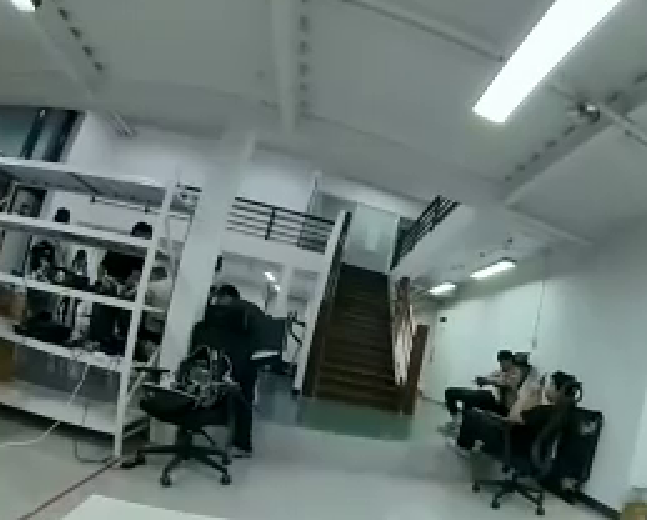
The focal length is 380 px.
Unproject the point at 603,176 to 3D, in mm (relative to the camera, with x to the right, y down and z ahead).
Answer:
(2140, -803, 2514)

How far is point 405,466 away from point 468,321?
316.8 cm

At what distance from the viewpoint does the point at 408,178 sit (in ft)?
11.127

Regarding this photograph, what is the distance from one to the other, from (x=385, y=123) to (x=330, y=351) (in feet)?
9.312

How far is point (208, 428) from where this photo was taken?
284.6 centimetres

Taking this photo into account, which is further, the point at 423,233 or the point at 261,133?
the point at 423,233

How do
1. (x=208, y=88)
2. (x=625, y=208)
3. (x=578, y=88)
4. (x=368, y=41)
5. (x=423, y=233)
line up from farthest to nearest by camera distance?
(x=423, y=233) > (x=208, y=88) > (x=625, y=208) > (x=368, y=41) > (x=578, y=88)

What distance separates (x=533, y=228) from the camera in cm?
353.5

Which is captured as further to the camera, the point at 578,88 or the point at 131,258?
the point at 131,258

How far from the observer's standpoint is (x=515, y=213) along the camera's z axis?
11.034ft

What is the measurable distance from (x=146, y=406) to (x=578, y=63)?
314.7 centimetres

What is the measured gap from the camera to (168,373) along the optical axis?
2.487m

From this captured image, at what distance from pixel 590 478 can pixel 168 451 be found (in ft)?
11.091

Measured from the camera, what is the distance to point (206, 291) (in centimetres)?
310.3

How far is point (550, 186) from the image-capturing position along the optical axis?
2960 millimetres

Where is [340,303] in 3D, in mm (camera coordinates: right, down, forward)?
(216, 566, 5067)

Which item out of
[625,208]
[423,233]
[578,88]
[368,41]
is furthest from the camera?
[423,233]

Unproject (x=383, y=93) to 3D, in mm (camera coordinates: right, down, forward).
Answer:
(382, -1239, 2817)

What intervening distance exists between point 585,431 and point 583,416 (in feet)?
0.465

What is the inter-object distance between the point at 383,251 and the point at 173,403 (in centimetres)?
384.2

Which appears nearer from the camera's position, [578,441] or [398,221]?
[578,441]

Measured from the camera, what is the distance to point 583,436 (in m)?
2.444

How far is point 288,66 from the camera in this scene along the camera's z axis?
2.574m
